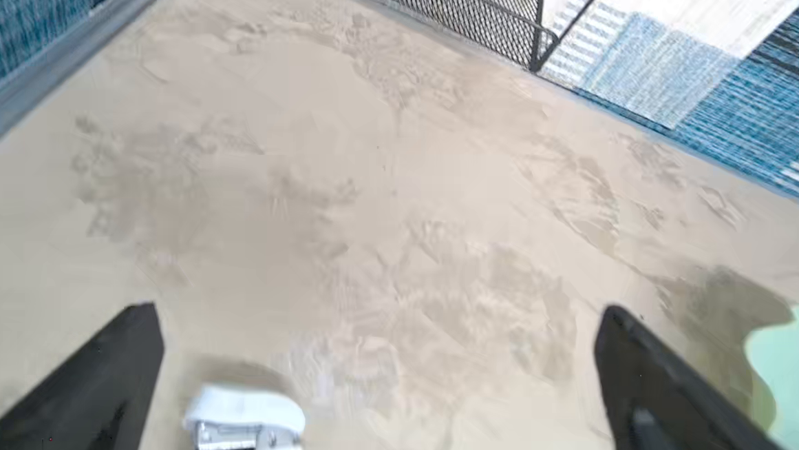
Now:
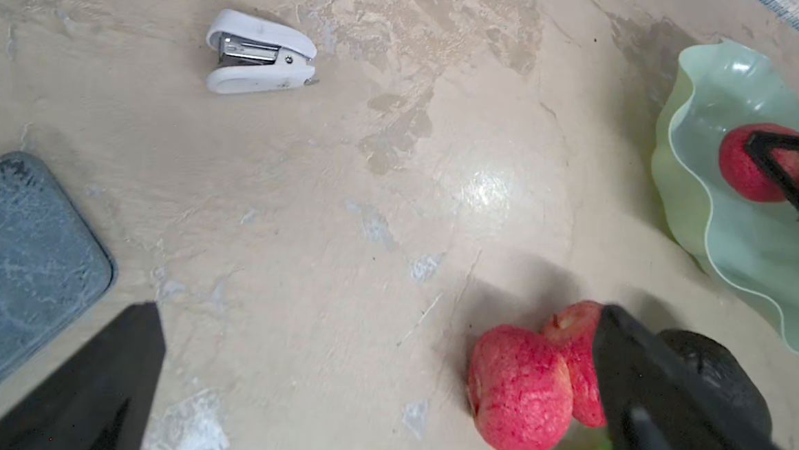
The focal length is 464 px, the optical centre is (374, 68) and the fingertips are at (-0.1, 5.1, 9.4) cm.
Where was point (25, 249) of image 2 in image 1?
out of view
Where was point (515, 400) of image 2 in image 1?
out of view
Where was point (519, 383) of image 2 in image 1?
out of view
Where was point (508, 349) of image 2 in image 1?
out of view
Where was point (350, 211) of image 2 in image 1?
out of view
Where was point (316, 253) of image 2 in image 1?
out of view
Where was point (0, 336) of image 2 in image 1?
out of view
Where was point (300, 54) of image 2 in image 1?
[285, 430]
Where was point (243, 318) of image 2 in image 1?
out of view
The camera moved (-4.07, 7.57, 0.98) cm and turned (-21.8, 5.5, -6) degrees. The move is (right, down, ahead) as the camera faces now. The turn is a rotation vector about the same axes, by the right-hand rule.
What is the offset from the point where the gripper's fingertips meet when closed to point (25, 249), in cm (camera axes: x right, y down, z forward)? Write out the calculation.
Same point in image 1: out of view, so can't triangulate
Estimated depth ≈ 17.8 cm
Right of the camera ≈ -13.4 cm
Down from the camera ≈ 6.5 cm
From the fingertips = (right, down, depth) − fingertips = (-13.4, 6.5, 17.8) − (-0.1, 5.1, 9.4) = (-13.3, 1.4, 8.4) cm
Would closing now pinch that exact spot? no
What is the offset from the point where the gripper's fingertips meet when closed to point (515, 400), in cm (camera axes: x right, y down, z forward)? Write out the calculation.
Same point in image 1: out of view, so can't triangulate
Estimated depth ≈ 22.6 cm
Right of the camera ≈ 6.9 cm
Down from the camera ≈ 15.1 cm
From the fingertips = (right, down, depth) − fingertips = (6.9, 15.1, 22.6) − (-0.1, 5.1, 9.4) = (7.0, 10.0, 13.2) cm
Would closing now pinch that exact spot? no
